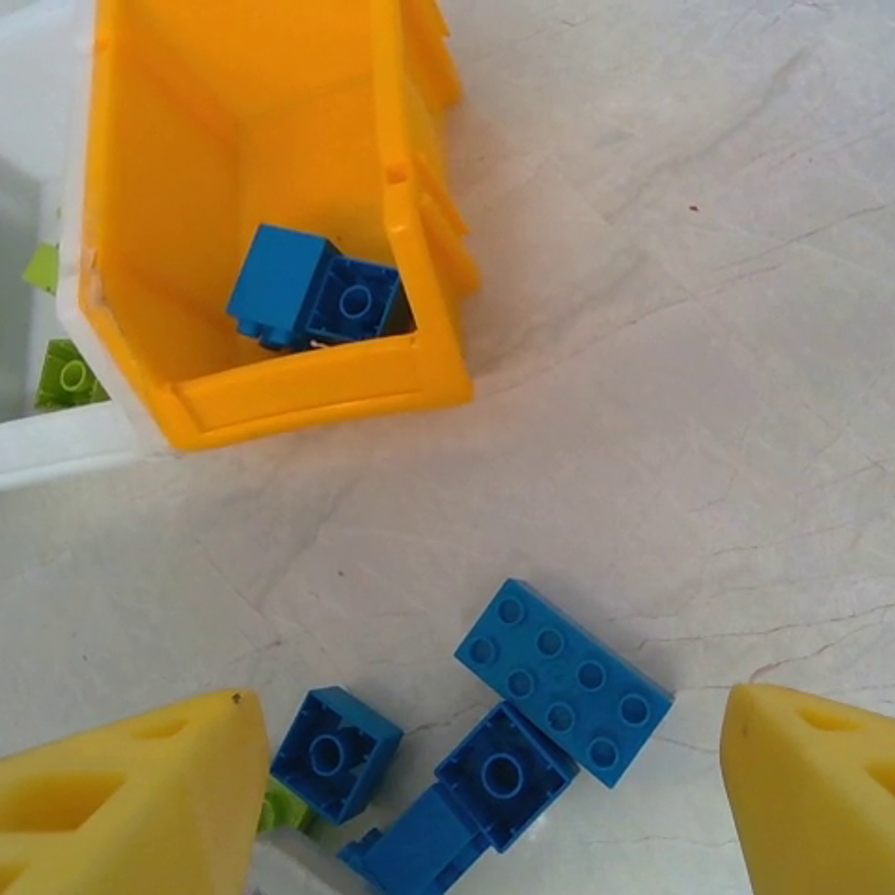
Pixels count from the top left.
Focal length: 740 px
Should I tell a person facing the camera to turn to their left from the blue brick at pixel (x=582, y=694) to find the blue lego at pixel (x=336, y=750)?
No
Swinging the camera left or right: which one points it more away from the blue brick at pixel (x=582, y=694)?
Left
